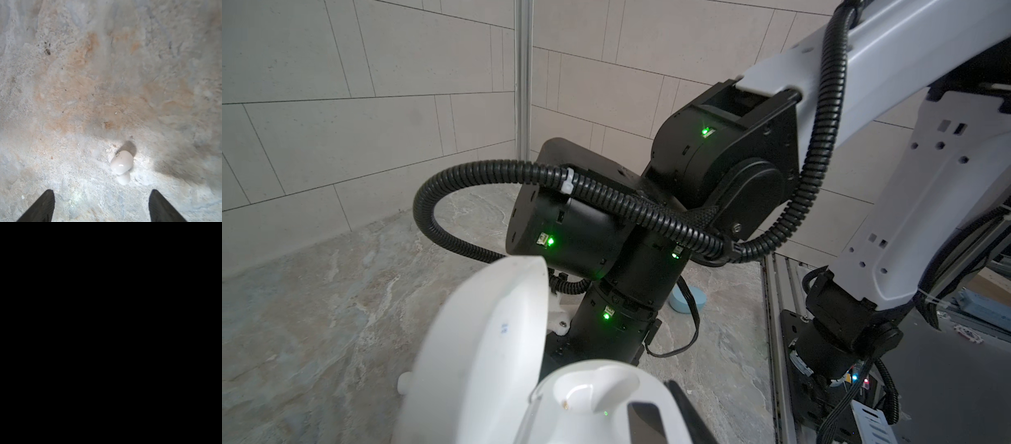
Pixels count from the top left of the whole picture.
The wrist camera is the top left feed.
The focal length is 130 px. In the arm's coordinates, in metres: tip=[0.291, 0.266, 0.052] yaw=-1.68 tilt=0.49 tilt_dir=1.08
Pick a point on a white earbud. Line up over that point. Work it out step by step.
White earbud: pixel (121, 164)
Where the gripper would land: (112, 171)
Error right in the image ~ 0.008 m
Error up in the image ~ 0.010 m
Image right, in the arm's axes = (cos(yaw), sin(yaw)) = (cos(-1.68), sin(-1.68)) = (-0.109, -0.994)
Image up, in the arm's axes = (-sin(yaw), cos(yaw)) = (0.994, -0.109)
Move = error right * image right + error up * image up = 0.008 * (-0.109, -0.994) + 0.010 * (0.994, -0.109) = (0.009, -0.009) m
Target = tip + move = (0.291, 0.266) + (0.009, -0.009) = (0.300, 0.257) m
Length of the move = sqrt(0.009**2 + (-0.009)**2) = 0.013 m
Lined up before moving (within 0.02 m)? 0.013 < 0.02, so yes
